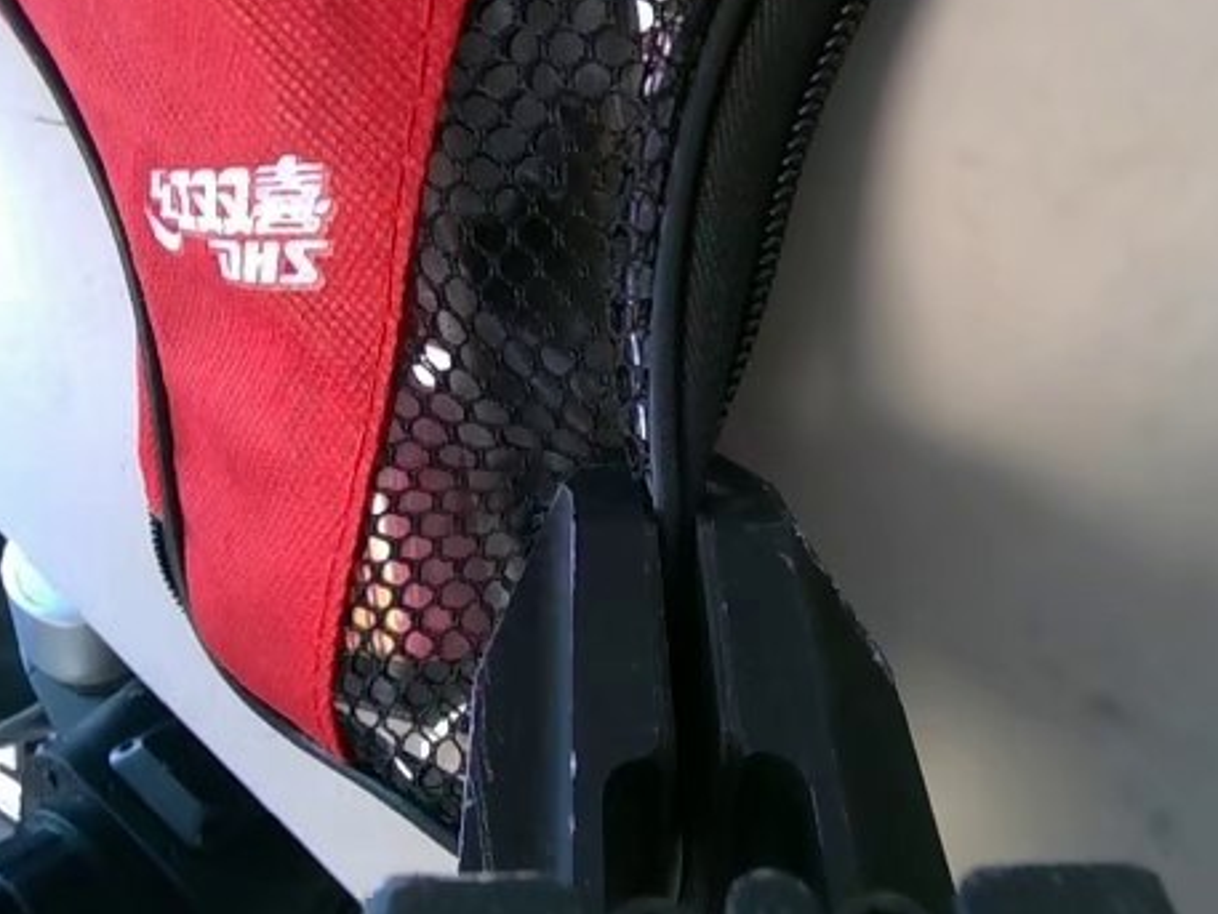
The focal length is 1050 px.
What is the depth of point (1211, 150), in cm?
9.3
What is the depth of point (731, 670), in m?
0.088
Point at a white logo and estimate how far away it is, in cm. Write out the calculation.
Position in the image: (259, 217)
Edge pixels: (239, 169), (239, 283)
Span in pixels = 283 - 169 = 114 px
Real span ≈ 1.5 cm
Distance = focal length * real span / span in pixels = 1050 * 1.5 / 114 = 13.8 cm
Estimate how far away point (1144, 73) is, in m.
0.095
